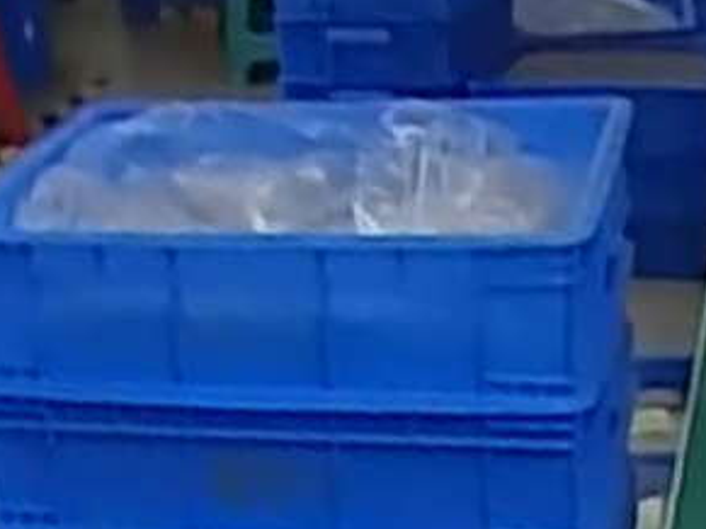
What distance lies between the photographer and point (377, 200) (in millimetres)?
1259

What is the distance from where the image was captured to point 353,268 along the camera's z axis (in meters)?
1.112

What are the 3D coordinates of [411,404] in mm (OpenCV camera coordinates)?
(34, 83, 1133)

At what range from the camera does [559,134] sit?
4.453ft

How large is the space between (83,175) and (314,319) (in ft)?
0.874

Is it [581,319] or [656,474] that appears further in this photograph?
[656,474]

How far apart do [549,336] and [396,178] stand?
0.626 ft

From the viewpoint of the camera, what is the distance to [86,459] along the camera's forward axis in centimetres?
120.3

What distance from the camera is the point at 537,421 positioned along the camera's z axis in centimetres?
112.7

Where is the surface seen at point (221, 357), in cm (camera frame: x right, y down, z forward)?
(-8.0, 5.7, 115.7)

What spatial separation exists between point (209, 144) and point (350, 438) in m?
0.318

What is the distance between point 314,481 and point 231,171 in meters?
0.274

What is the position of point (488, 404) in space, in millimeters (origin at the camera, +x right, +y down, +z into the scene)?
(80, 82, 1129)

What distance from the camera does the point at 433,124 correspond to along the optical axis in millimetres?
1299

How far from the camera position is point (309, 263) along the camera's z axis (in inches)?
44.02

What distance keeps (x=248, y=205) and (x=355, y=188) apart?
7.3 cm

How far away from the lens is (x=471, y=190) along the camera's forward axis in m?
1.163

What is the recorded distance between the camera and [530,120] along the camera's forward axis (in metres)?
1.376

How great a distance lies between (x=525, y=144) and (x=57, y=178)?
1.063ft

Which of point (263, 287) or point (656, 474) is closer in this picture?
point (263, 287)

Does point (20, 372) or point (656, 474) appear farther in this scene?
point (656, 474)
